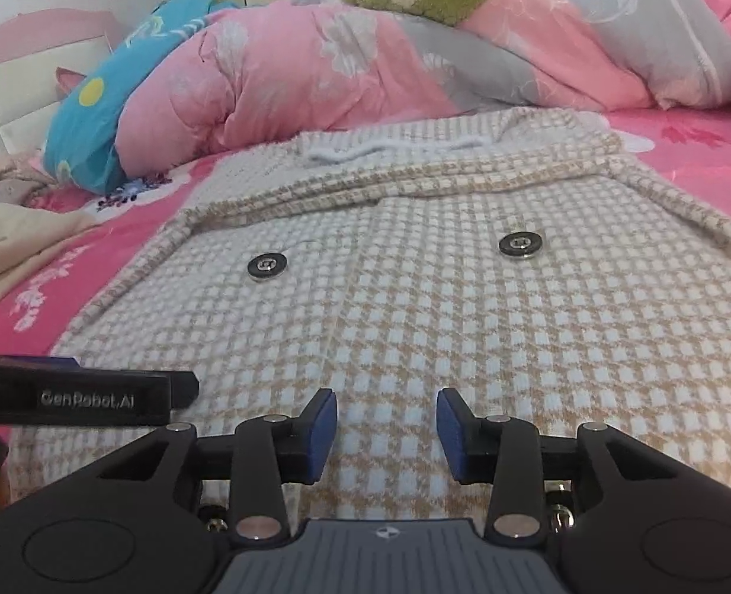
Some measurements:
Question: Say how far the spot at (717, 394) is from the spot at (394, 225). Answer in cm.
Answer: 22.2cm

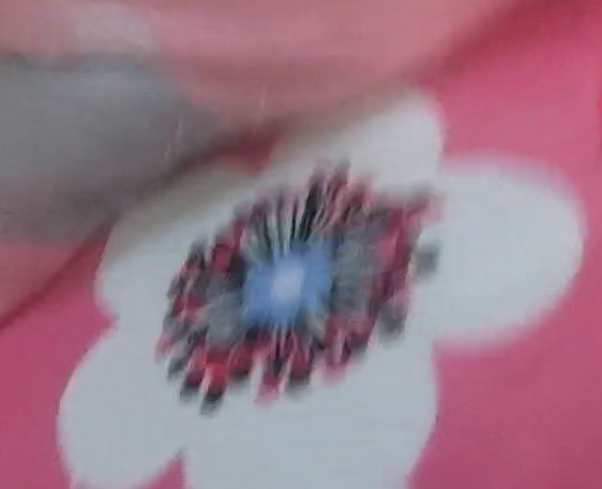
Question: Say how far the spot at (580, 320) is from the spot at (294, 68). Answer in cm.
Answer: 16.9cm

